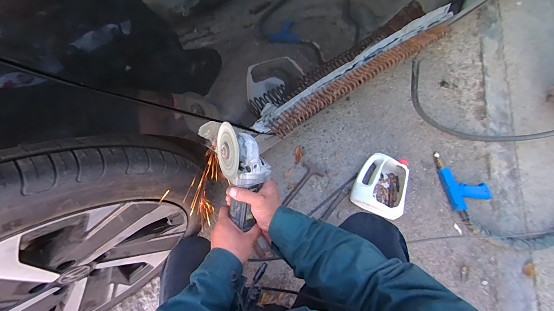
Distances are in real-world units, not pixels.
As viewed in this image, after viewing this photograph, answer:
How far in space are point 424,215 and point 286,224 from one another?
701mm

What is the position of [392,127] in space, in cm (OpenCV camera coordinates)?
(50.4, -12.5, 110.0)

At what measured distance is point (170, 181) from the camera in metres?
0.491

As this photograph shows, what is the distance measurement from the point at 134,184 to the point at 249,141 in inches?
8.15

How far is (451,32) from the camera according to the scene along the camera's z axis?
137.3 cm

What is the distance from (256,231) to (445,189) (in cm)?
81.4

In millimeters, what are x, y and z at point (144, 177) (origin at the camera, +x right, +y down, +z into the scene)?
(-230, 37, 433)

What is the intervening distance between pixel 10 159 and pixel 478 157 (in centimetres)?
135.3

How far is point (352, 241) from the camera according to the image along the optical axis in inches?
17.52

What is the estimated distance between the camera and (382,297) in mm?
358

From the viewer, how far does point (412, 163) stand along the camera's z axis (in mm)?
1013

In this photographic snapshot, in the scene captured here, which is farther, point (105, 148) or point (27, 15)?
point (105, 148)

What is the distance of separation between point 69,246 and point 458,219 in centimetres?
113.3

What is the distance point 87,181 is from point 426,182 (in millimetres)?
1059

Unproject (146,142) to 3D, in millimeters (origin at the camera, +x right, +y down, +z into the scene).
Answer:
(-239, -23, 459)

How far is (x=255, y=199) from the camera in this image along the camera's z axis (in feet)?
1.484

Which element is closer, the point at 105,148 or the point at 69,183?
the point at 69,183

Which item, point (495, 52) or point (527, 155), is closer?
point (527, 155)

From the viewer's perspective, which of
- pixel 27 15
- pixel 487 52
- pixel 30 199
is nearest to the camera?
pixel 27 15

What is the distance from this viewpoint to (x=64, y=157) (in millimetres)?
353

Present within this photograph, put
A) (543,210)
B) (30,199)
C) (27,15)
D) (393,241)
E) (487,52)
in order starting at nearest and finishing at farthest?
(27,15), (30,199), (393,241), (543,210), (487,52)

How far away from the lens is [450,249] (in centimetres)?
88.1

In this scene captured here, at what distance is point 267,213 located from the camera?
46.0 centimetres
